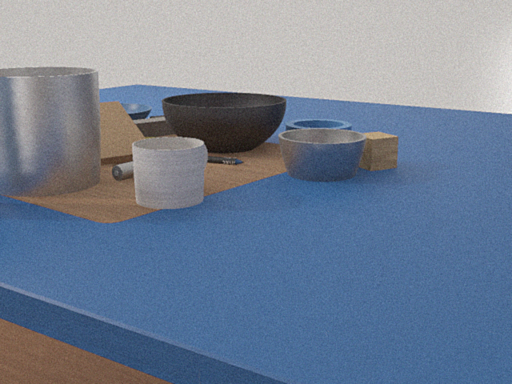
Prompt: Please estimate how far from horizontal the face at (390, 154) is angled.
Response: Around 90 deg

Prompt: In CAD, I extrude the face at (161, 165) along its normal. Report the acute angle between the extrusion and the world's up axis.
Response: Around 89 deg

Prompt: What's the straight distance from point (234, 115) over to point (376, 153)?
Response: Around 18.8 centimetres

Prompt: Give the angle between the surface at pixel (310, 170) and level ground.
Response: Around 72 deg

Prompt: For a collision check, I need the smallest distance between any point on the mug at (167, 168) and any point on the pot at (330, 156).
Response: Around 9.2 centimetres

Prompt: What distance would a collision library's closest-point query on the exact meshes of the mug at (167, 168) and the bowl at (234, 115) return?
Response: Around 13.2 centimetres

